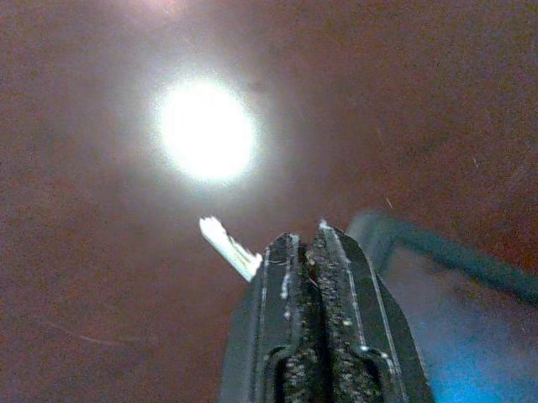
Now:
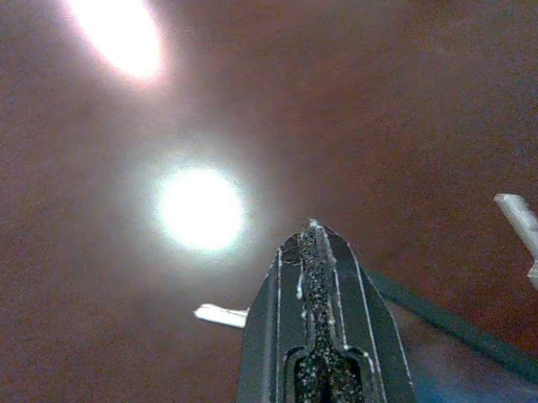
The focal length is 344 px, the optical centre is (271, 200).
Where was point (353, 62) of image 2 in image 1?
out of view
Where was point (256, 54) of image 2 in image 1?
out of view
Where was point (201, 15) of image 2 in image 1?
out of view
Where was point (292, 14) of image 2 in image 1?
out of view
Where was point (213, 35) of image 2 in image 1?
out of view
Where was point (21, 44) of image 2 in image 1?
out of view
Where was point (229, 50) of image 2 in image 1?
out of view
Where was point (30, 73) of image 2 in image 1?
out of view
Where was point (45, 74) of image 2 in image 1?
out of view
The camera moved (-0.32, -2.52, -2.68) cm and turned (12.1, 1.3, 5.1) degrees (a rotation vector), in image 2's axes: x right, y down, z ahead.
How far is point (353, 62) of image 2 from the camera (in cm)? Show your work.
Match in image 1: out of view, so can't triangulate
Depth ~ 20.3 cm
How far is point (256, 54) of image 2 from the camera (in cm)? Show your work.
Match in image 1: out of view, so can't triangulate
Depth ~ 22.0 cm
